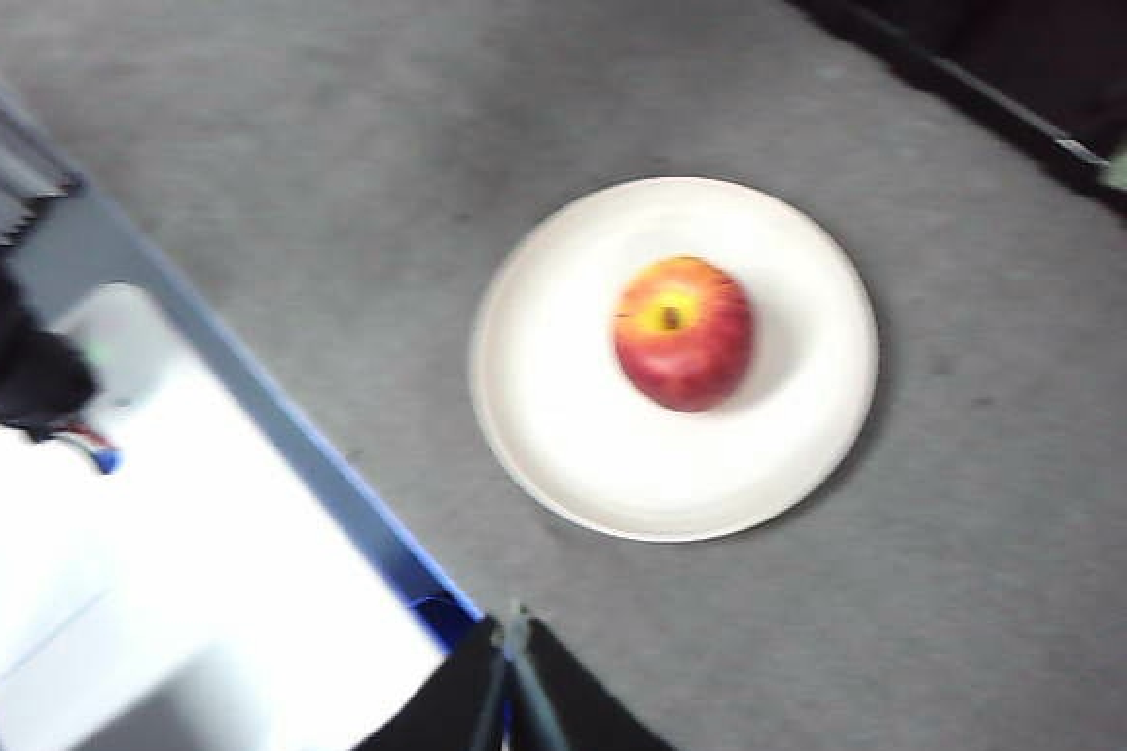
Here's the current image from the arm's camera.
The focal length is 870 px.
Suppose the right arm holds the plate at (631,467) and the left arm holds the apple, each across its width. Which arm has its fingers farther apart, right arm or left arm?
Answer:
right arm
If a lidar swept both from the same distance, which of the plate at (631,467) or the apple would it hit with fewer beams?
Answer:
the apple
